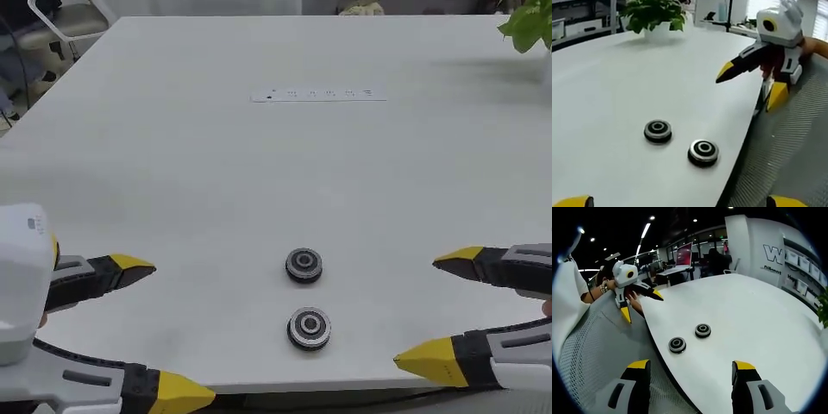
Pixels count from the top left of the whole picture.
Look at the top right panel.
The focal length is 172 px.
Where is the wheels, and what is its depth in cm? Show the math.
Position in the image: (658, 131)
Opposite edges: (643, 131), (671, 131)
Size in the image = 671 − 643 = 28 px
Real size ≈ 4.3 cm
Distance from the camera = focal length × real size ÷ size in the image = 172 × 4.3 ÷ 28 = 26.4 cm
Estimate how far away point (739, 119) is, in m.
0.337
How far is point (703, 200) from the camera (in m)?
0.193
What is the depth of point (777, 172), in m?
0.195
